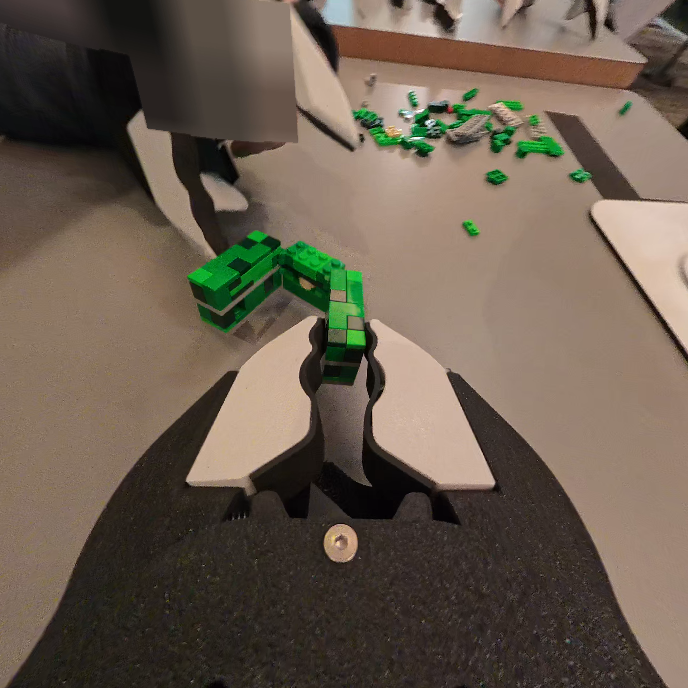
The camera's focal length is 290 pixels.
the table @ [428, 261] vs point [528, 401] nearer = Point [528, 401].
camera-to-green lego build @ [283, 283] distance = 0.173 m.
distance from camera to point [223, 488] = 0.062 m.
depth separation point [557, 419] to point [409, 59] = 0.227 m.
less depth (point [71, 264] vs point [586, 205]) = Point [71, 264].
